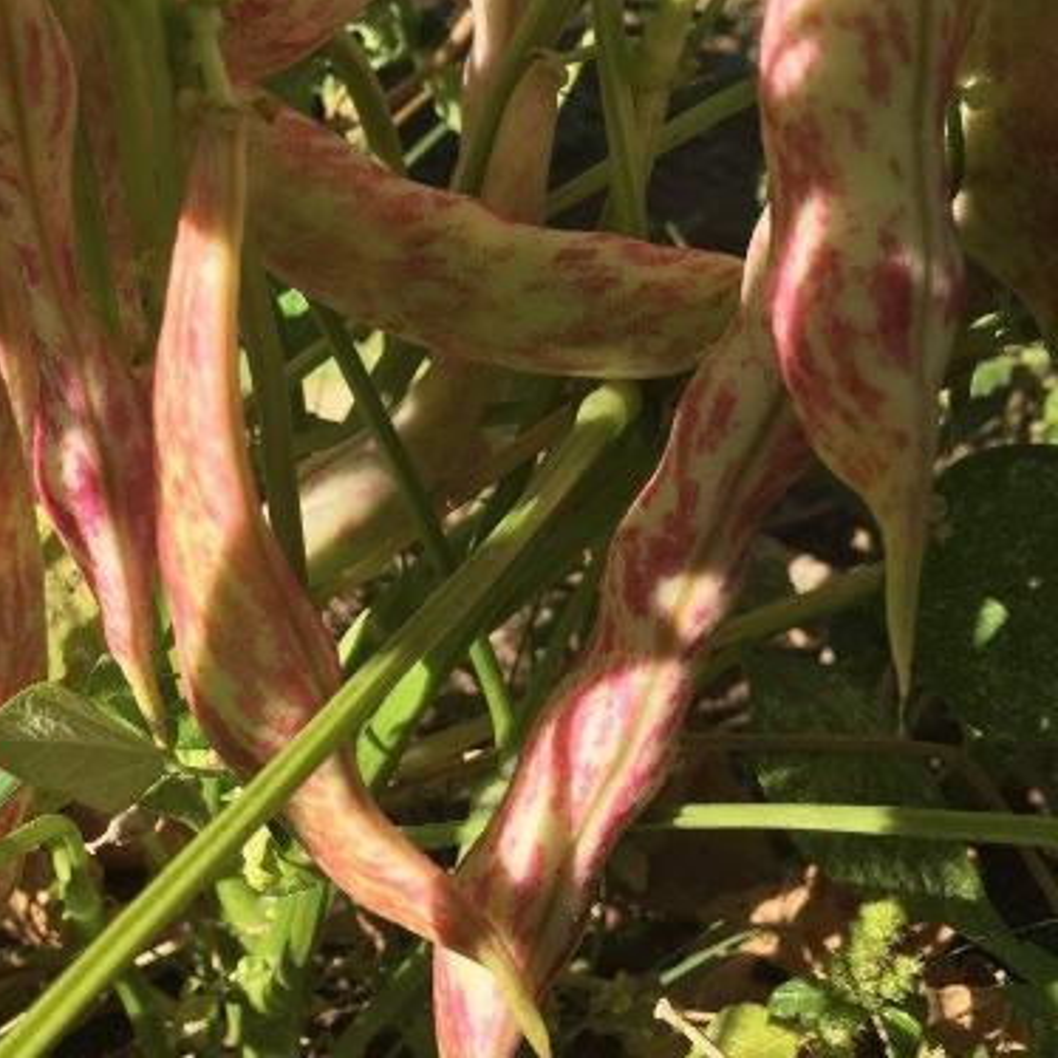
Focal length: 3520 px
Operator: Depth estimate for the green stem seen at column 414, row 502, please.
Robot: 50.7 centimeters.
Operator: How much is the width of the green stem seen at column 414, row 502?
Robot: 0.3 centimeters.
